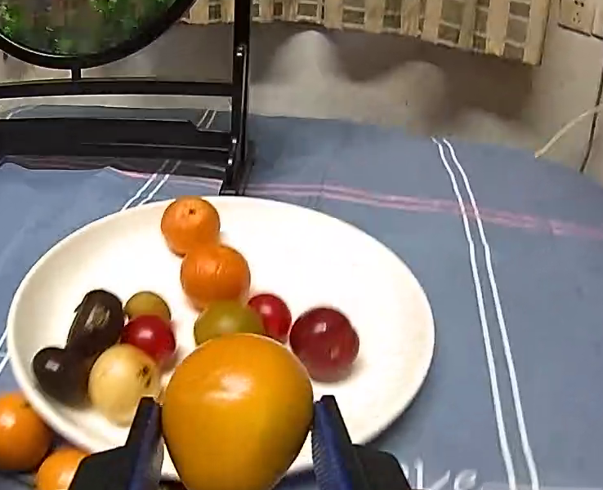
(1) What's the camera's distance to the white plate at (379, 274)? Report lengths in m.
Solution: Around 0.342m.
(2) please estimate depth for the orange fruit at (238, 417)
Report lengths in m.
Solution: I'd say 0.106m.
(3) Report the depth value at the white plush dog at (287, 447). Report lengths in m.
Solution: I can't tell, because I don't see any white plush dog.
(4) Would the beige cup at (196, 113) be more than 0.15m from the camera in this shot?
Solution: I don't see any beige cup in this image.
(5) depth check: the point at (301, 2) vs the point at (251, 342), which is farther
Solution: I think the point at (301, 2).
